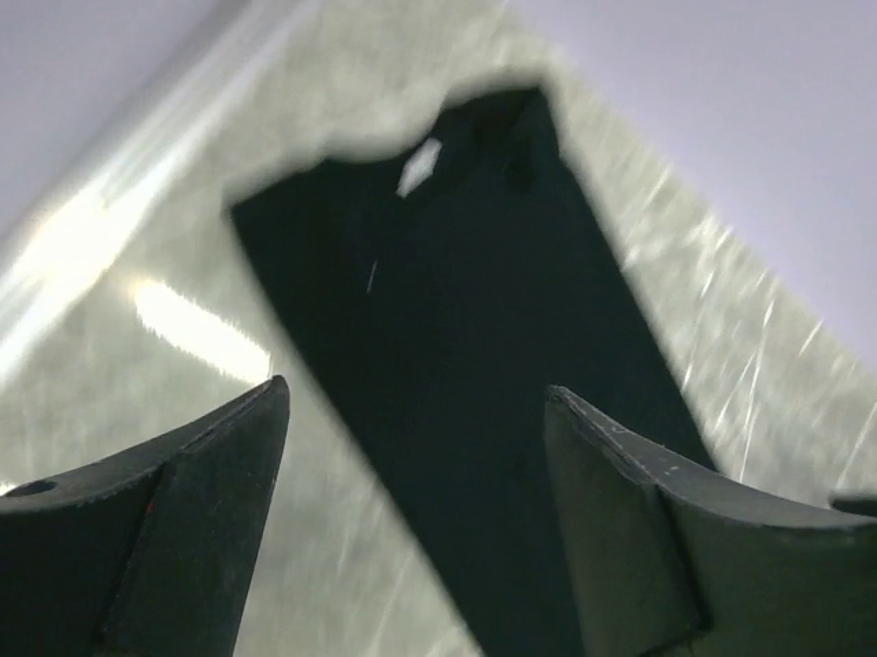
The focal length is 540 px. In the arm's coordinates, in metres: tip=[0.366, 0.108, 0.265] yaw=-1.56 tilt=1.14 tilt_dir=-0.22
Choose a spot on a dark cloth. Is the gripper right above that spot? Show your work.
Dark cloth: pixel (495, 300)
Where the gripper would land: (275, 422)
Error right in the picture ≈ 0.166 m
Error up in the picture ≈ 0.102 m
Picture right, in the arm's axes = (cos(yaw), sin(yaw)) = (cos(-1.56), sin(-1.56)) = (0.011, -1.000)
Picture up, in the arm's axes = (-sin(yaw), cos(yaw)) = (1.000, 0.011)
Move = error right × picture right + error up × picture up = 0.166 × (0.011, -1.000) + 0.102 × (1.000, 0.011) = (0.104, -0.165) m
Target = tip + move = (0.366, 0.108) + (0.104, -0.165) = (0.470, -0.057) m
Distance to move = √(0.104² + (-0.165)²) = 0.195 m
Lined up (within 0.02 m)? 0.195 ≥ 0.02, so no
